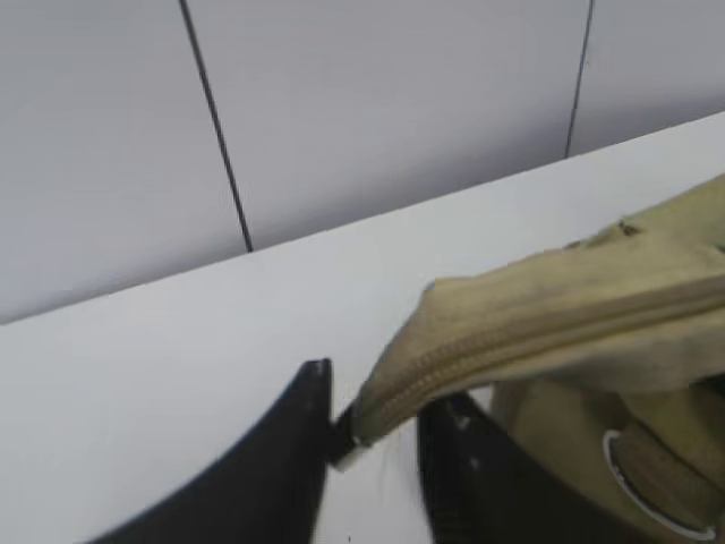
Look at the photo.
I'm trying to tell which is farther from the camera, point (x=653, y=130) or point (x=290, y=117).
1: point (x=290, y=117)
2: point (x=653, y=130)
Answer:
2
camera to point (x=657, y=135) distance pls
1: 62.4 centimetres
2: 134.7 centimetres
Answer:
1
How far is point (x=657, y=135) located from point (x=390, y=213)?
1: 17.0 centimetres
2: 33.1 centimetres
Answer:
2
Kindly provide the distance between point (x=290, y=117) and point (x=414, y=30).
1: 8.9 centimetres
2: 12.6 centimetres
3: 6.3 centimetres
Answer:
2
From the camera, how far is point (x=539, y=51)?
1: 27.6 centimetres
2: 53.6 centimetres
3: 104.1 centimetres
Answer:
2
